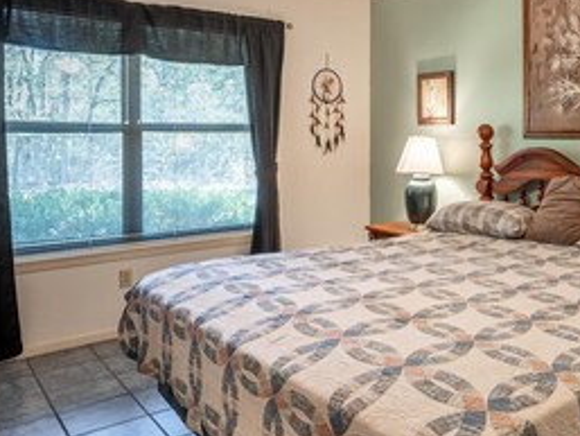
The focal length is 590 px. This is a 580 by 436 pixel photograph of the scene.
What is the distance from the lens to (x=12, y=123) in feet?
13.2

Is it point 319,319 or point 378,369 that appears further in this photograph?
point 319,319

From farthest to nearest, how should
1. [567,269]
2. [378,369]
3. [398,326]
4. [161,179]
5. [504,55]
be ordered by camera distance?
[161,179]
[504,55]
[567,269]
[398,326]
[378,369]

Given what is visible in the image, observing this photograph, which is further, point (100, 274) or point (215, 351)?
point (100, 274)

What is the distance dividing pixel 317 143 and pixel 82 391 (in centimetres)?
233

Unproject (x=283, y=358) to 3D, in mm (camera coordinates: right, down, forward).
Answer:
(8, 371, 1736)

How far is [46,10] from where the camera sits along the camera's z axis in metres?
3.91

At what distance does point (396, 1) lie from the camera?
4.69 m

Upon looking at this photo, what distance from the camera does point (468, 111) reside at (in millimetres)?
4074

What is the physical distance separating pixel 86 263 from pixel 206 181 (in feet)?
2.91

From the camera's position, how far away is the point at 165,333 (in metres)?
2.43

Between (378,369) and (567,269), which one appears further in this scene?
(567,269)

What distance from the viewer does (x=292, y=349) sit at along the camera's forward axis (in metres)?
1.78

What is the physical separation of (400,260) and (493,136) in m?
1.53

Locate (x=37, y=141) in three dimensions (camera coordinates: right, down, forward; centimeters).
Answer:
(-143, -50, 411)

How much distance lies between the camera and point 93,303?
4.33 metres

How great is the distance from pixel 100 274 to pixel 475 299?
9.37 ft

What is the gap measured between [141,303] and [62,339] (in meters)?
1.79

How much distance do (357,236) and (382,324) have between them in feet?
10.9

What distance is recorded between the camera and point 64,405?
3.43m

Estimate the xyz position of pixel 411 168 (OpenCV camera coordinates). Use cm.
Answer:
(88, -35, 413)

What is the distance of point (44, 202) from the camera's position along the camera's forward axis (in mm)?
4175

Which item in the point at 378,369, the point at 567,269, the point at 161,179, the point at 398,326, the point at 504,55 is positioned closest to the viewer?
the point at 378,369
